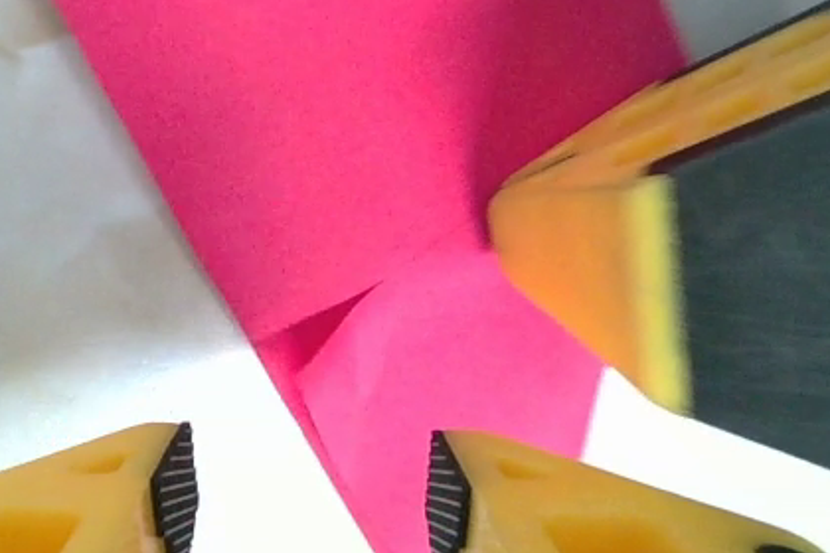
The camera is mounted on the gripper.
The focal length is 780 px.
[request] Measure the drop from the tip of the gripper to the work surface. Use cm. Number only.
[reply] 3.7
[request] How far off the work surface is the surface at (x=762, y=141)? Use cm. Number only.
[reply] 5.1
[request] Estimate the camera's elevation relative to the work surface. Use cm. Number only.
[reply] 12.2
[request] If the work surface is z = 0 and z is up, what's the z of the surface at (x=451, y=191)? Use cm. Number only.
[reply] 0.0
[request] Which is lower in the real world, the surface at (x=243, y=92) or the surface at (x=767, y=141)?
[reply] surface at (x=243, y=92)
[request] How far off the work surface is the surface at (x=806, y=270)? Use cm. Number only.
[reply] 5.2
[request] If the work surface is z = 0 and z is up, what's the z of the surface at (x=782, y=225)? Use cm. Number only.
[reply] 5.1
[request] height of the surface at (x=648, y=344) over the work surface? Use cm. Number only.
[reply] 3.8
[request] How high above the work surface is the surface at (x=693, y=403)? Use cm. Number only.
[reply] 4.1
